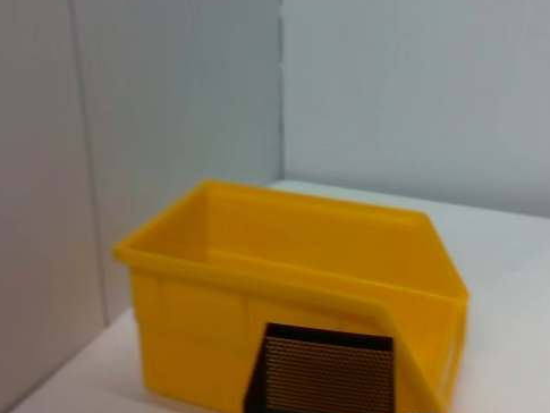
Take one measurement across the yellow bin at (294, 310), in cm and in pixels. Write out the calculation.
Actual span ≈ 24.0 cm
Edges: (132, 290), (466, 324)
Apparent span = √((466 - 132)² + (324 - 290)²) = 336 px
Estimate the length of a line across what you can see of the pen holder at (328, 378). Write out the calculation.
Actual span ≈ 7.9 cm
Edges: (252, 373), (394, 373)
Apparent span = 394 - 252 = 142 px
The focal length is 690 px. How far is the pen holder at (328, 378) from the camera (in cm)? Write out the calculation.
Distance = focal length · actual span / apparent span = 690 · 7.9 / 142 = 38.4 cm
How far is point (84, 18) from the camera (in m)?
0.52
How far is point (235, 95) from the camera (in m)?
0.77
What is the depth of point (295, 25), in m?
0.87
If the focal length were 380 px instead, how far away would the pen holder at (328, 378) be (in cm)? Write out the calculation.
Distance = focal length · actual span / apparent span = 380 · 7.9 / 142 = 21.1 cm
